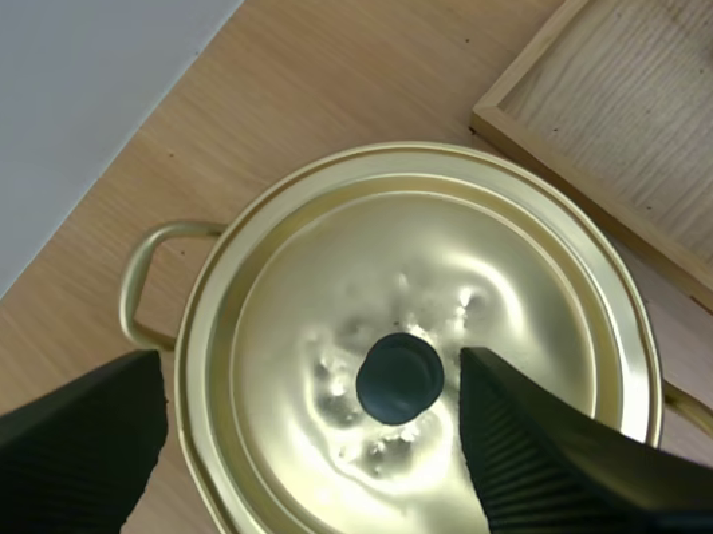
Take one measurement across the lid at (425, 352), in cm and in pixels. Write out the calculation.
Physical span: about 17.1 cm
Opposite edges: (176, 352), (657, 352)
Apparent span = 657 - 176 = 481 px
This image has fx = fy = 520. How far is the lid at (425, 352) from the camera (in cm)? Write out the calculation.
Distance from the camera = focal length * physical span / apparent span = 520 * 17.1 / 481 = 18.5 cm
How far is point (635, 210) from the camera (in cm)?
23.8
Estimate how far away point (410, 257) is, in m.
0.191
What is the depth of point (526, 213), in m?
0.186
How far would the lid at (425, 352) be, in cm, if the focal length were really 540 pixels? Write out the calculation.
Distance from the camera = focal length * physical span / apparent span = 540 * 17.1 / 481 = 19.2 cm
